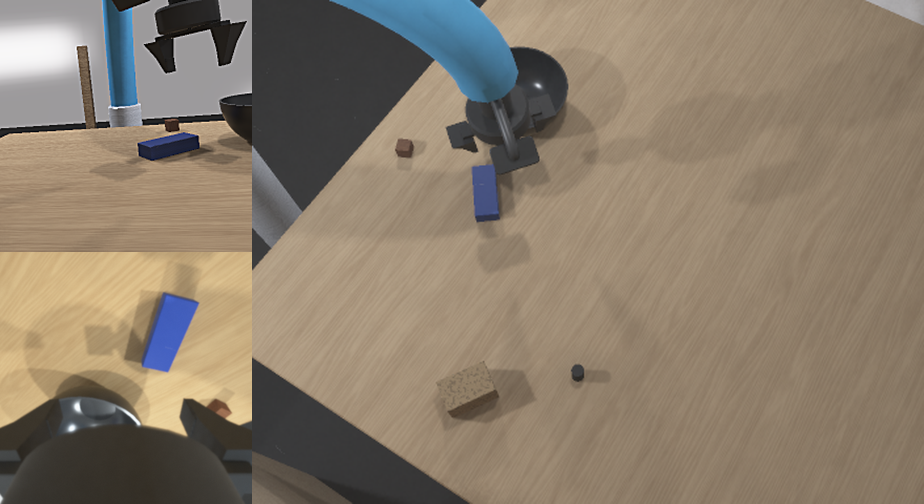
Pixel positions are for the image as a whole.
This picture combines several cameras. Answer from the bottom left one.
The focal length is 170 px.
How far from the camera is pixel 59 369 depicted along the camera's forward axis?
24.4cm

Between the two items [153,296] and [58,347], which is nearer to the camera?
[153,296]

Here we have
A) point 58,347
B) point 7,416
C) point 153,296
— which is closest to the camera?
point 153,296

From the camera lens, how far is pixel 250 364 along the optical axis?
23.0 cm

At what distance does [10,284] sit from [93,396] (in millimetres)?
157

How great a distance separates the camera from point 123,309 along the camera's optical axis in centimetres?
19.4

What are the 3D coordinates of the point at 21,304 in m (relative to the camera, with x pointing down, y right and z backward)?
(-0.088, -0.125, -0.194)

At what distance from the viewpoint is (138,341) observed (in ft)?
0.71

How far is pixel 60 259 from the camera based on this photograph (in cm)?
16.8

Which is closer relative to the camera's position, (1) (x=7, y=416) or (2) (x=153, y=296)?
(2) (x=153, y=296)

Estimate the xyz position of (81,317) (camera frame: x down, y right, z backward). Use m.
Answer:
(-0.074, -0.056, -0.201)

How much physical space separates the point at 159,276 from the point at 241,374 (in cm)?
17.4

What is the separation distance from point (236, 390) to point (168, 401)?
0.10 metres

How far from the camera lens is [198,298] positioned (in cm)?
18.5

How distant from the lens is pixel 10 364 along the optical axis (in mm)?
243

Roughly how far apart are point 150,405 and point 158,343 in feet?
0.39

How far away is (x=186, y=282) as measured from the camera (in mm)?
177
